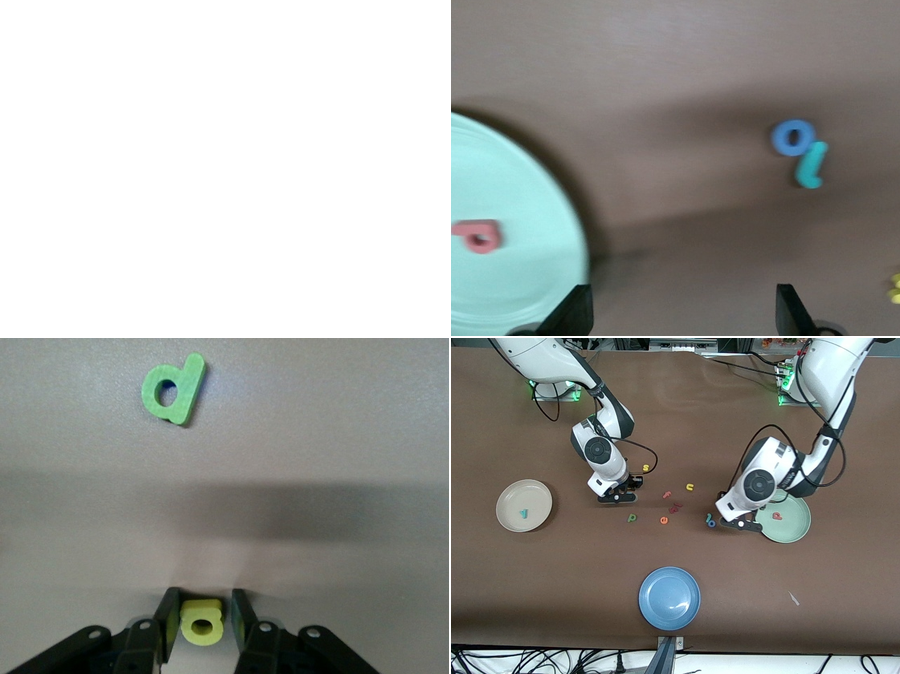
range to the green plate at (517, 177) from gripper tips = 5.5 in.
